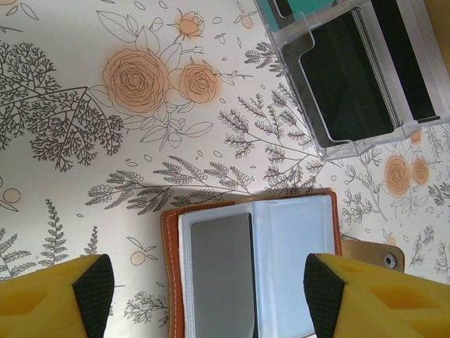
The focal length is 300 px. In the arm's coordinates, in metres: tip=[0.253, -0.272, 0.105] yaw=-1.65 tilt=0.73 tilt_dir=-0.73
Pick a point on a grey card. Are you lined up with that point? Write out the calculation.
Grey card: at (220, 269)
Going straight down, the gripper lands at: (131, 233)
Gap right in the picture ~ 0.048 m
Gap up in the picture ~ -0.022 m
Picture right, in the arm's axes = (cos(yaw), sin(yaw)) = (cos(-1.65), sin(-1.65)) = (-0.079, -0.997)
Picture up, in the arm's axes = (-sin(yaw), cos(yaw)) = (0.997, -0.079)
Move = gap right * picture right + gap up * picture up = 0.048 * (-0.079, -0.997) + (-0.022) * (0.997, -0.079) = (-0.026, -0.046) m
Target = tip + move = (0.253, -0.272) + (-0.026, -0.046) = (0.227, -0.318) m
Distance to move = sqrt((-0.026)**2 + (-0.046)**2) = 0.053 m
Lined up (within 0.02 m)? 0.053 >= 0.02, so no
